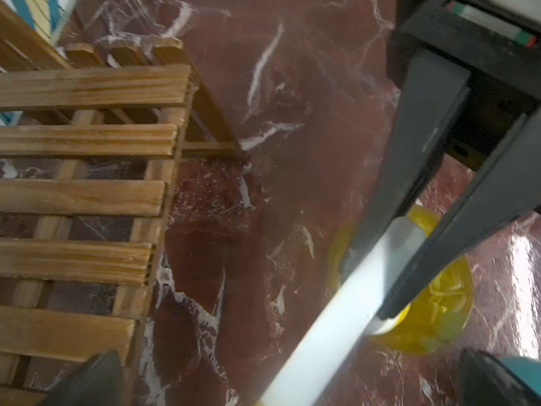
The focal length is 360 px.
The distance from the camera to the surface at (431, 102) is 0.12 meters.
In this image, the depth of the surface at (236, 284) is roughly 0.38 meters.
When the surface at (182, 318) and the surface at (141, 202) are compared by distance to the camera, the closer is the surface at (141, 202).
